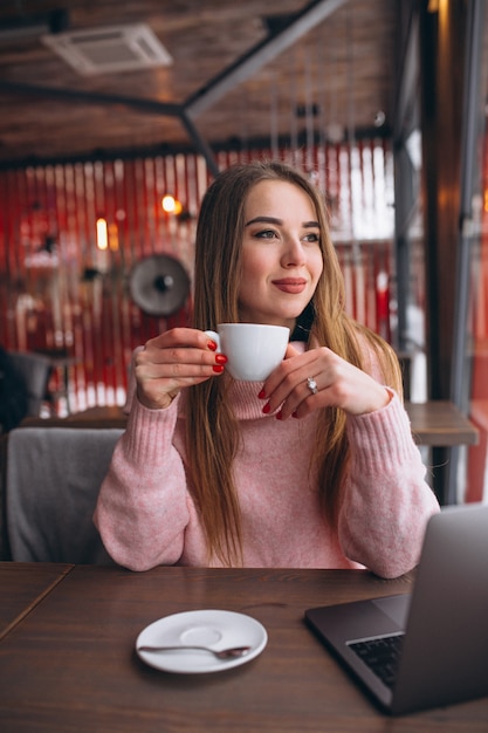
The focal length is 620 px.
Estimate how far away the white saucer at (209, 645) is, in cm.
77.0
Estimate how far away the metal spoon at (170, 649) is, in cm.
72.9
